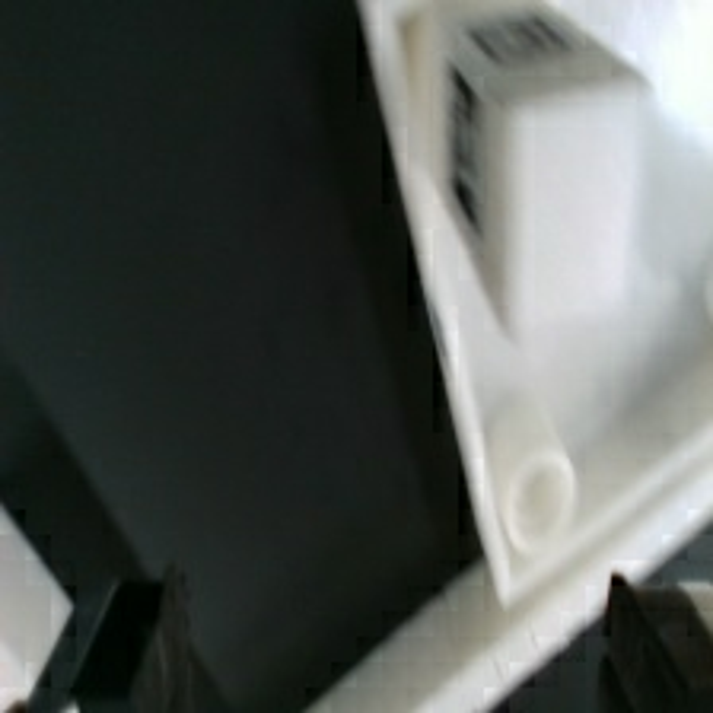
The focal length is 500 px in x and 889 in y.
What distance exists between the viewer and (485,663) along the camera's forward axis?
252 mm

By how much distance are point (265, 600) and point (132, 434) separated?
0.265ft

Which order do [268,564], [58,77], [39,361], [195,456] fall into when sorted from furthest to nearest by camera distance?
1. [268,564]
2. [195,456]
3. [39,361]
4. [58,77]

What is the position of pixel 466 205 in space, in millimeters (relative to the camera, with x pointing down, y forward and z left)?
(-25, 155, -32)

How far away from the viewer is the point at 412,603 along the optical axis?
272 millimetres

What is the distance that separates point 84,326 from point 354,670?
16.9 cm

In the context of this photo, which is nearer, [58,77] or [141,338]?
[58,77]

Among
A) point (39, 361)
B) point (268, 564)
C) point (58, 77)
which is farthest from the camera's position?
point (268, 564)

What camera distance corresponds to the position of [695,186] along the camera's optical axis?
0.227 meters

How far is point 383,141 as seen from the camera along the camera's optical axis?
195 millimetres

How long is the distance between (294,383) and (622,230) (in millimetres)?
134

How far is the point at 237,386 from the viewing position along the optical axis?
215mm

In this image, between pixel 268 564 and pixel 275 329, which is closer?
pixel 275 329

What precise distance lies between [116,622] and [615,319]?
0.231 m

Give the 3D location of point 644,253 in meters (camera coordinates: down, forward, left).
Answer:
(-0.025, 0.233, -0.131)

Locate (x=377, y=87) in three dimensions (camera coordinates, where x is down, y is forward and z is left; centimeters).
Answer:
(-5.6, 18.9, -0.6)

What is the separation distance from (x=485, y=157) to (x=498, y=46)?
27 mm

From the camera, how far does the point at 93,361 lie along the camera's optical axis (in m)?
0.201

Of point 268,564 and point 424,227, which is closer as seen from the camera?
point 424,227

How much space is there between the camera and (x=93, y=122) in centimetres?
17.6

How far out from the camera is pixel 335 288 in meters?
0.210

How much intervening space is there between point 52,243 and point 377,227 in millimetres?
122

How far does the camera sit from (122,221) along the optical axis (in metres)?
0.187
